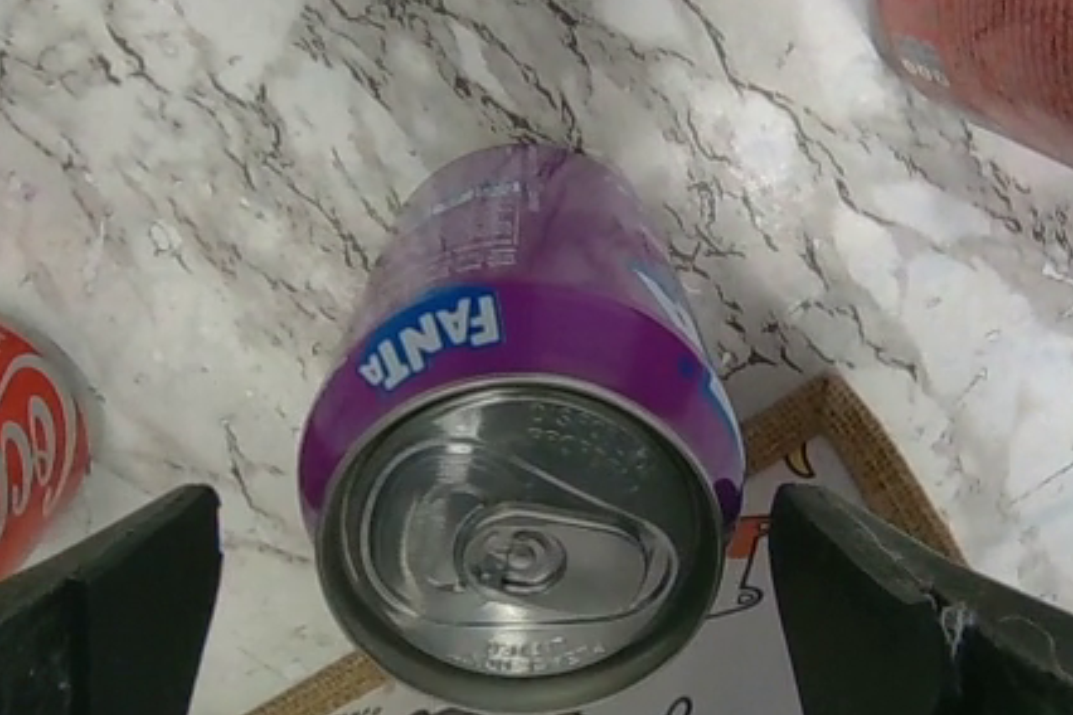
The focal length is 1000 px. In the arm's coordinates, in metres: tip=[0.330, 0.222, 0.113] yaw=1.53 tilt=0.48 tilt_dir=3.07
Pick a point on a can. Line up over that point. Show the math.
Can: pixel (522, 472)
Spot straight below the gripper: (495, 498)
Gap right in the picture ~ 0.004 m
Gap up in the picture ~ 0.014 m
Picture right, in the arm's axes = (cos(yaw), sin(yaw)) = (cos(1.53), sin(1.53)) = (0.041, 0.999)
Picture up, in the arm's axes = (-sin(yaw), cos(yaw)) = (-0.999, 0.041)
Move = gap right * picture right + gap up * picture up = 0.004 * (0.041, 0.999) + 0.014 * (-0.999, 0.041) = (-0.014, 0.005) m
Target = tip + move = (0.330, 0.222) + (-0.014, 0.005) = (0.316, 0.227) m
Distance to move = sqrt((-0.014)**2 + 0.005**2) = 0.015 m
Lined up to begin with (within 0.02 m)? 0.015 < 0.02, so yes
